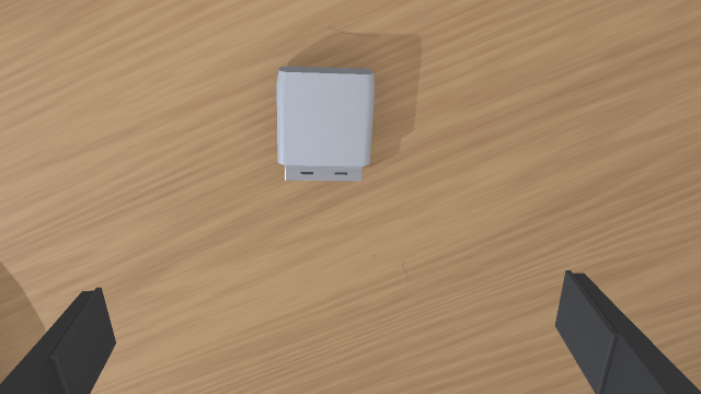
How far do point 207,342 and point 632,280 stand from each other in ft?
0.72

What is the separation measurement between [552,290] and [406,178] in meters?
0.10

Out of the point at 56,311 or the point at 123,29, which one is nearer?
the point at 123,29

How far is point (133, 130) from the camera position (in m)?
0.22

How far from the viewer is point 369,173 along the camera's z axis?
0.23m

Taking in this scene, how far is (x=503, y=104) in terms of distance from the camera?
0.22 meters

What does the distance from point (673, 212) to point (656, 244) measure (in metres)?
0.02

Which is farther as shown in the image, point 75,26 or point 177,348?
point 177,348

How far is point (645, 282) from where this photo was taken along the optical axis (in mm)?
272

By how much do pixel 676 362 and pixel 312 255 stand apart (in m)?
0.22

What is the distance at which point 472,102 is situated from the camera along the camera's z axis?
0.22m

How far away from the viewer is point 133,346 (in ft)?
0.87

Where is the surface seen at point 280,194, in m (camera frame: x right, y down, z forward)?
(-0.031, -0.001, 0.234)

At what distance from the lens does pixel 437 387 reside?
294 mm

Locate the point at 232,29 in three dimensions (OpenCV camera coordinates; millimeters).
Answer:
(-45, -64, 202)

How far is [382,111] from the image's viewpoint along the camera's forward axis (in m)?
0.22

